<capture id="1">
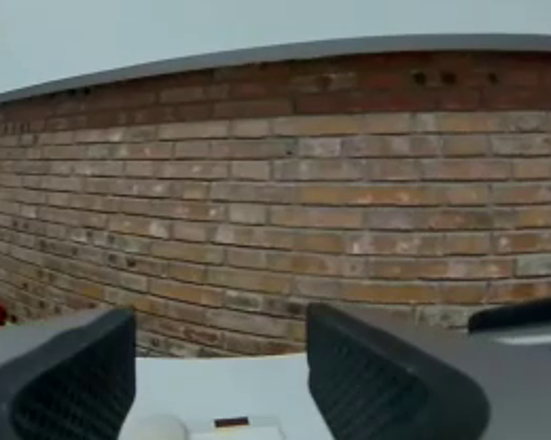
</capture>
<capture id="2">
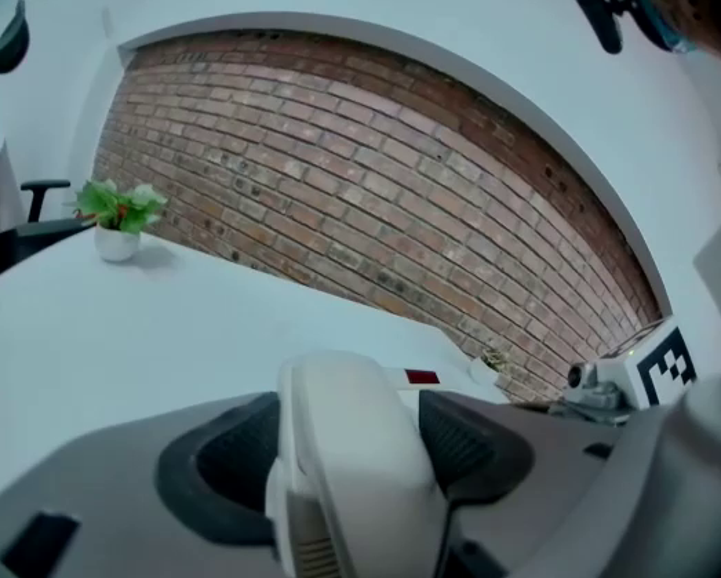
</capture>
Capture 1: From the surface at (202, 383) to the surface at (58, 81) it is 964 mm.
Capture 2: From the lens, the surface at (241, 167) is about 579 mm away.
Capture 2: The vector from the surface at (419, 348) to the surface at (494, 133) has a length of 662 mm.
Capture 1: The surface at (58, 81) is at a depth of 812 mm.
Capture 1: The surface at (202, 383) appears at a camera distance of 527 mm.
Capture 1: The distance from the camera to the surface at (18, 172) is 1032 mm.
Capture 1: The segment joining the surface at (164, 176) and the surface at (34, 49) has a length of 699 mm.
